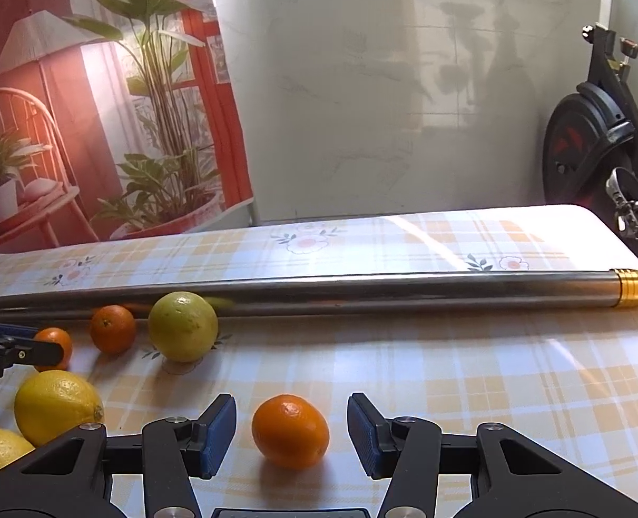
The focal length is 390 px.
Give me the range from the camera to pixel (584, 68).
A: 1.025 meters B: 1.967 meters
Answer: A
I'd like the distance from the camera to pixel (449, 328).
A: 0.074 meters B: 0.169 meters C: 0.112 meters D: 0.255 meters
Answer: D
What's the distance to pixel (261, 348) from the camera position?
A: 0.082 meters B: 0.147 meters C: 0.046 meters D: 0.263 meters
Answer: D
nearer the camera? pixel (270, 15) or pixel (317, 170)
A: pixel (317, 170) B: pixel (270, 15)
Answer: B
Pixel (395, 87) — depth?
A: 1.206 meters B: 0.686 meters
Answer: A
Need depth of pixel (157, 485) from the camera.
A: 0.097 meters B: 0.060 meters C: 0.038 meters
Answer: B
